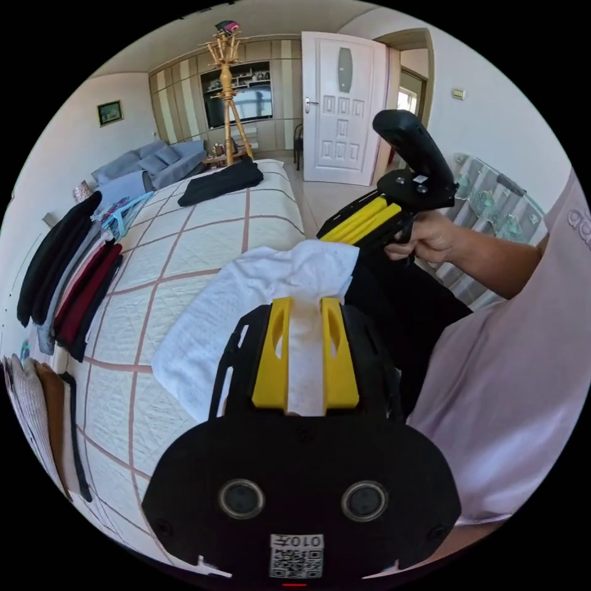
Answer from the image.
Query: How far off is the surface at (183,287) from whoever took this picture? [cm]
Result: 28.4cm
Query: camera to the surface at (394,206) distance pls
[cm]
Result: 13.3cm
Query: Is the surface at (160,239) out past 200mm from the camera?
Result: Yes
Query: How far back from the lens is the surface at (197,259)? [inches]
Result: 12.8in
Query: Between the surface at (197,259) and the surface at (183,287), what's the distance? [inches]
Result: 2.9in
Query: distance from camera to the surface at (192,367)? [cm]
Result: 20.7cm
